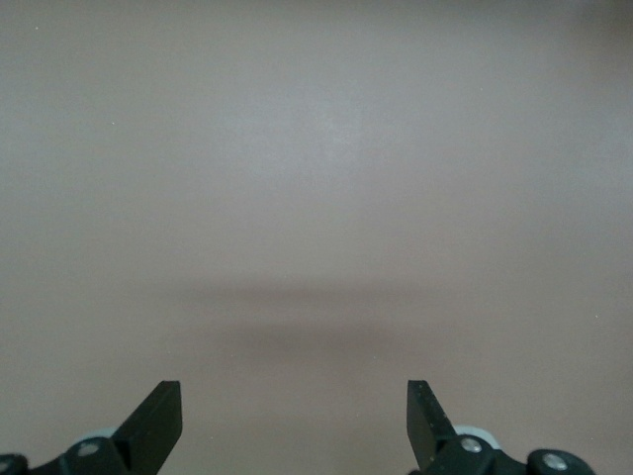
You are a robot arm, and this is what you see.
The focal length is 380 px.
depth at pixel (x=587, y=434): 662 millimetres
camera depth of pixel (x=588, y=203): 614 millimetres
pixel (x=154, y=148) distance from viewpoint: 590 millimetres
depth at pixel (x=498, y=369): 645 millimetres
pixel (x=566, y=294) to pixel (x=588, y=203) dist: 153 millimetres
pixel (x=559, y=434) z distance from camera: 661 millimetres
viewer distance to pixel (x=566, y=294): 632 millimetres
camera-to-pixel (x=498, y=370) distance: 645 millimetres
